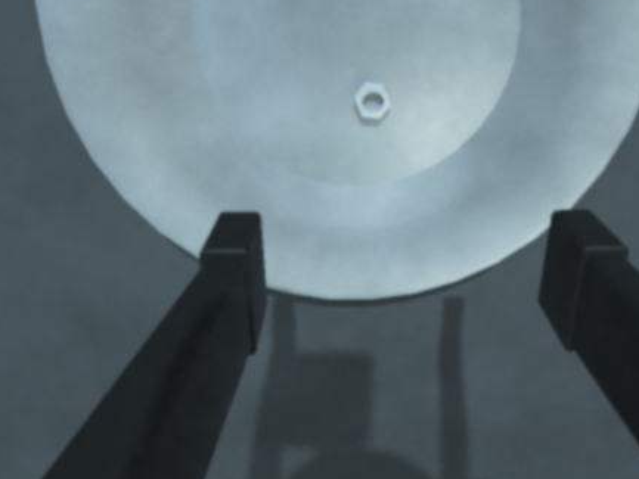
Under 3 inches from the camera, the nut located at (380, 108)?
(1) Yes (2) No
(2) No
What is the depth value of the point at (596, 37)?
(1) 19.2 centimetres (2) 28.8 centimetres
(1) 19.2 centimetres
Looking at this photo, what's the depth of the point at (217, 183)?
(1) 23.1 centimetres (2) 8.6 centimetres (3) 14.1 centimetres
(1) 23.1 centimetres
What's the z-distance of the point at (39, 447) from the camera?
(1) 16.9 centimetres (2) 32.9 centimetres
(2) 32.9 centimetres
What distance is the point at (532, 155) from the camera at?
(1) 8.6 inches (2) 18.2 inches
(1) 8.6 inches
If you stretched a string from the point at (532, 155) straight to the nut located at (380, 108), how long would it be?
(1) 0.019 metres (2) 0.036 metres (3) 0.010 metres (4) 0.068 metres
(4) 0.068 metres
